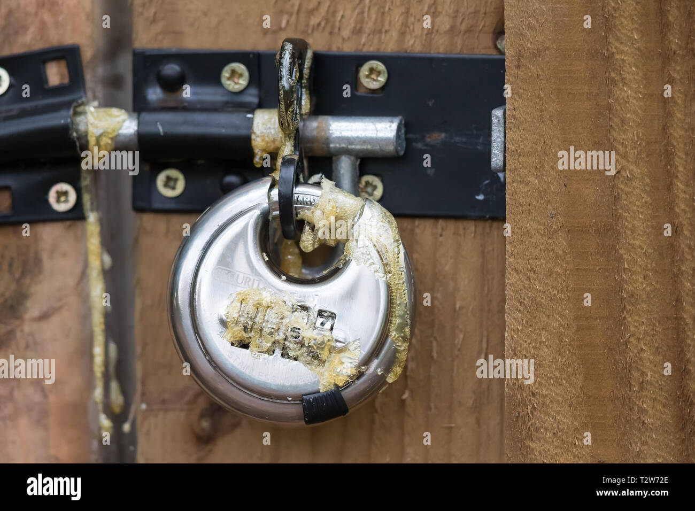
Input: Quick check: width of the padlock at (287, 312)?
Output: About 6.9 centimeters.
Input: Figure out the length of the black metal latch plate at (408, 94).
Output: About 10.9 centimeters.
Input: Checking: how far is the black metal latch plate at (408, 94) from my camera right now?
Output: About 29.8 centimeters.
